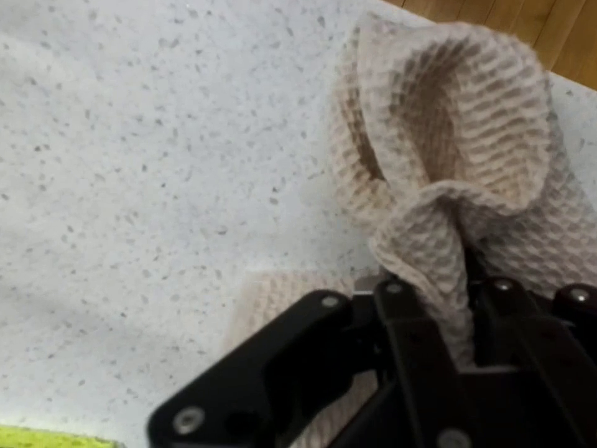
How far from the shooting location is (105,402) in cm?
20.5

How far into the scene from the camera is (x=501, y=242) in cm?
14.8

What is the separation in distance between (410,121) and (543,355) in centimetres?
8.0

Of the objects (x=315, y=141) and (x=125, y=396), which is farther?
(x=125, y=396)

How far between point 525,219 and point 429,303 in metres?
0.044

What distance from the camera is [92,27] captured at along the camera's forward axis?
0.163 metres

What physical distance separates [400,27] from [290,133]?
0.171 ft

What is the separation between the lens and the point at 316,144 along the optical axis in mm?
167

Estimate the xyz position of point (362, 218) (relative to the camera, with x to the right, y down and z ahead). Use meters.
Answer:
(0.021, -0.002, 0.147)

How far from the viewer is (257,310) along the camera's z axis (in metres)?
0.163

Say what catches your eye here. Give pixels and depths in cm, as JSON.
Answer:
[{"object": "beige waffle-weave towel", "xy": [492, 106], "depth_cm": 13.8}]

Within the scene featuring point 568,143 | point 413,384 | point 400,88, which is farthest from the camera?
point 568,143

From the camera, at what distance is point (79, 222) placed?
0.183 metres

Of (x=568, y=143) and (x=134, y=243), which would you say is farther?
(x=134, y=243)

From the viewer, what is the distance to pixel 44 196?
0.596 feet

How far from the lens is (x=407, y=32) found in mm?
140

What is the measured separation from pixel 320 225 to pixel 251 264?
0.104 feet

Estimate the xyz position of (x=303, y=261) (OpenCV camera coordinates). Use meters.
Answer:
(0.002, 0.015, 0.180)
